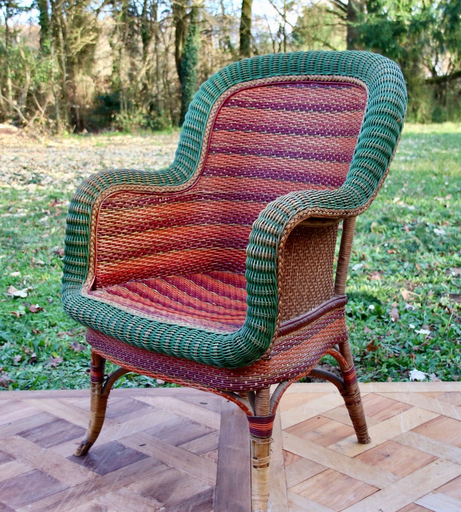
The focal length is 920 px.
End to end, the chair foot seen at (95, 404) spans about 0.26 m.
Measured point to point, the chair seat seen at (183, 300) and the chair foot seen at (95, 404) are 0.39 m apart.
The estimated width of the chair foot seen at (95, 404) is 0.04 m.
